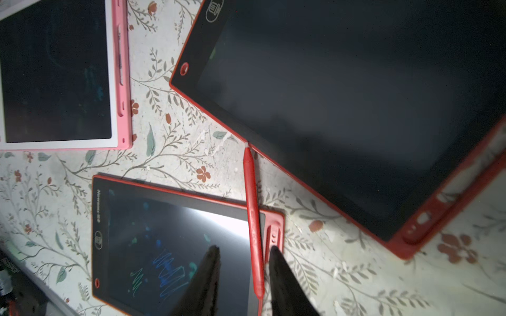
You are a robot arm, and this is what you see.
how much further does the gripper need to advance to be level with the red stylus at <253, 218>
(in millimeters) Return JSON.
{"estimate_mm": 42}

